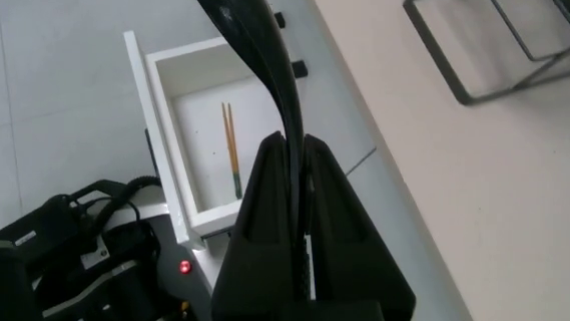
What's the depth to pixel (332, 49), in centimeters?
29.4 cm

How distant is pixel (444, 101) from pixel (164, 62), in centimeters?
48.2 cm

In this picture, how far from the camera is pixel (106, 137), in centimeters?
101.8 cm

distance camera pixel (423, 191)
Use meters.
0.253 m

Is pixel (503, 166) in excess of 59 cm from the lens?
no

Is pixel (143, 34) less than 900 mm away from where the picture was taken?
no

